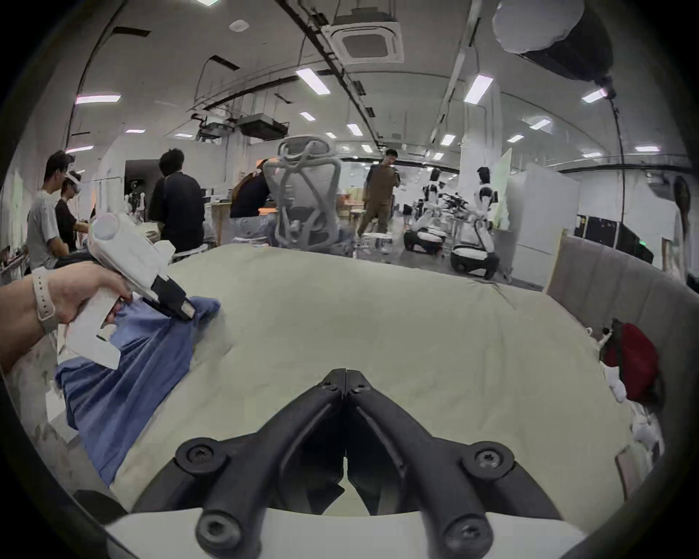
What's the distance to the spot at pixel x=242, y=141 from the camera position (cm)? 572.4 cm
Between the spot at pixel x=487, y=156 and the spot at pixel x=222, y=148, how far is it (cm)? 849.4 cm
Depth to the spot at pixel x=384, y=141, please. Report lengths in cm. 657.7 cm
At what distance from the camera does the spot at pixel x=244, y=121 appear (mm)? 4597 mm
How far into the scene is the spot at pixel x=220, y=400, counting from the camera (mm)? 252 mm
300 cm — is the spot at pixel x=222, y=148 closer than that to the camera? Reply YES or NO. NO
